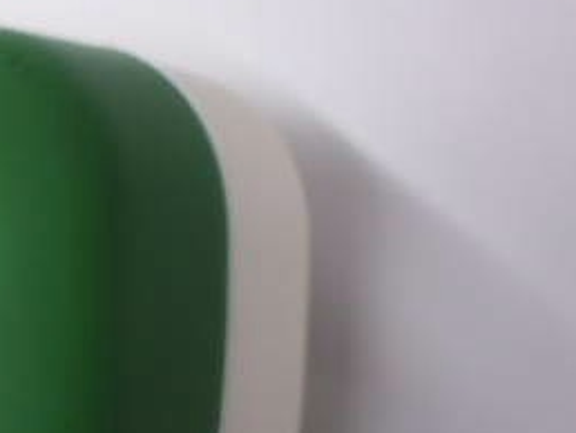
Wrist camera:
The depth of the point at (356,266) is 5.8 inches.
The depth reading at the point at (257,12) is 6.0 inches.
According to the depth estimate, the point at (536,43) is 5.6 inches from the camera.
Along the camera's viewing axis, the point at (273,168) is 5.8 inches out.
